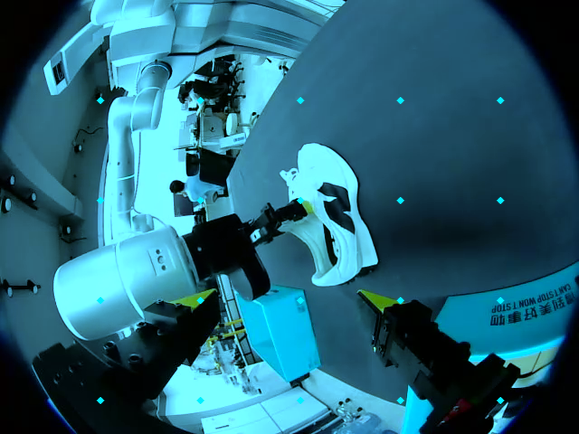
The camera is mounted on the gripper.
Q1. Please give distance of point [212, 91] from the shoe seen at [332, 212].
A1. 147.0 inches

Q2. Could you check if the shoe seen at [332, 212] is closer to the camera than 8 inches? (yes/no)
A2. No

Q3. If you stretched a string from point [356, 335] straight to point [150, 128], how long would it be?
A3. 32.0 inches

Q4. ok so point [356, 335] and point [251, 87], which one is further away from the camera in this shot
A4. Point [251, 87]

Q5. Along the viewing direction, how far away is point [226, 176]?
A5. 87.7 inches

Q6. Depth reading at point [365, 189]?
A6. 12.9 inches

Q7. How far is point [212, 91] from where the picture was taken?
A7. 108.4 inches

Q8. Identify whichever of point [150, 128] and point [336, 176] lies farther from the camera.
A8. Point [150, 128]

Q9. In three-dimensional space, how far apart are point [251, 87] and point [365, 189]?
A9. 127.2 inches

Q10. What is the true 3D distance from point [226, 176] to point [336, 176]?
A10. 83.6 inches

